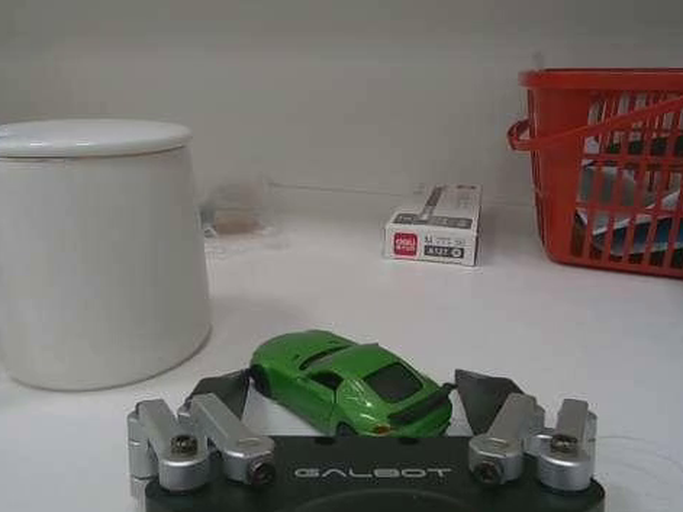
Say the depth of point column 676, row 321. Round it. 28 cm
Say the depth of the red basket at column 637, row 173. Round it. 32 cm
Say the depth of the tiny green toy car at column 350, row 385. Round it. 18 cm
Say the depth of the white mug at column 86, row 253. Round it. 20 cm
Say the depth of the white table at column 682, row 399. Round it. 22 cm
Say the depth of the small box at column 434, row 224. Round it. 37 cm
